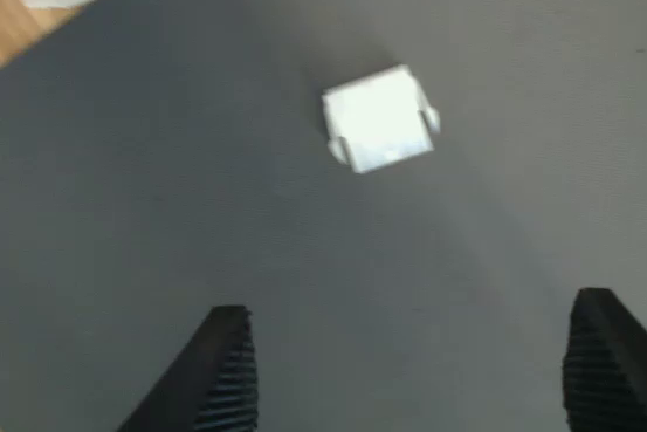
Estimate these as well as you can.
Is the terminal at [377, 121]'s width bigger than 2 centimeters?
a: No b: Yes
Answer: b
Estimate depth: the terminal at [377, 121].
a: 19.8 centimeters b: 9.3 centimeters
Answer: a
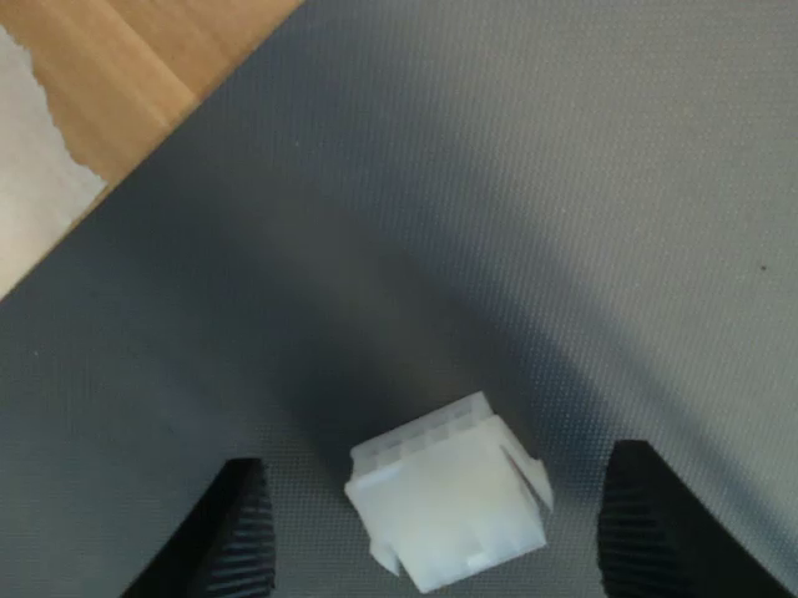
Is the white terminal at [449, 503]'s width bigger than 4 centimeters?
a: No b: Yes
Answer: a
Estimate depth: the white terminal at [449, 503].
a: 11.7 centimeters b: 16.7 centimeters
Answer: a
